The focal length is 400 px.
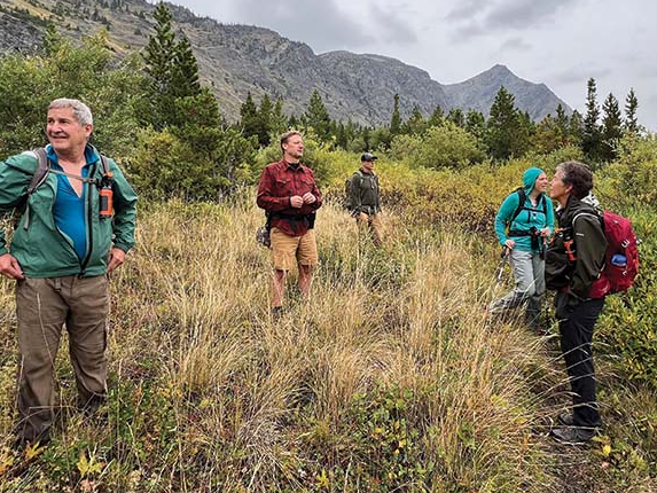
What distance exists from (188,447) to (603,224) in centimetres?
301

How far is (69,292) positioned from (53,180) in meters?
0.64

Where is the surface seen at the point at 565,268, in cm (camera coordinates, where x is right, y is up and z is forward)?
(173, -15, 277)

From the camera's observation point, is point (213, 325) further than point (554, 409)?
Yes

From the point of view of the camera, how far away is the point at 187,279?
4677 mm

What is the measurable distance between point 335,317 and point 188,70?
21626 millimetres

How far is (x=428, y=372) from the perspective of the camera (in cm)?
285

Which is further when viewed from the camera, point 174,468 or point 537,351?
point 537,351

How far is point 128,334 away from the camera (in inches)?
137

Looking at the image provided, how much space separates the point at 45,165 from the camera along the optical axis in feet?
7.56

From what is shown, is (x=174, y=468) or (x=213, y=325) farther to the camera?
(x=213, y=325)

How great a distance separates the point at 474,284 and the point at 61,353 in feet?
13.1

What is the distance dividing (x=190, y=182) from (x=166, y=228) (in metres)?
3.28

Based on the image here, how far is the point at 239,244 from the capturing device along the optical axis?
19.7 ft

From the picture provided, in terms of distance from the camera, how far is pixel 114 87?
16.3 meters

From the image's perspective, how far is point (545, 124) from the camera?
40138mm

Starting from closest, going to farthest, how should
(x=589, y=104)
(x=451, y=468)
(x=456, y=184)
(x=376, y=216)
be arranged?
1. (x=451, y=468)
2. (x=376, y=216)
3. (x=456, y=184)
4. (x=589, y=104)

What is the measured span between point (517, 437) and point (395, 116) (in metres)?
54.9

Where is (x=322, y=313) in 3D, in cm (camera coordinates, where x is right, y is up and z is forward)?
(-3, -59, 368)

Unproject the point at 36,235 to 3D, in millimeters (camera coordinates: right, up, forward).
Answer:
(-1578, 73, 2288)

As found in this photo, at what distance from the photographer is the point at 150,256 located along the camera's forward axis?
548cm

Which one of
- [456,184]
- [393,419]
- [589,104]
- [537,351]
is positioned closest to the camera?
[393,419]

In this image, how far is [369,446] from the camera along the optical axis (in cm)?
237
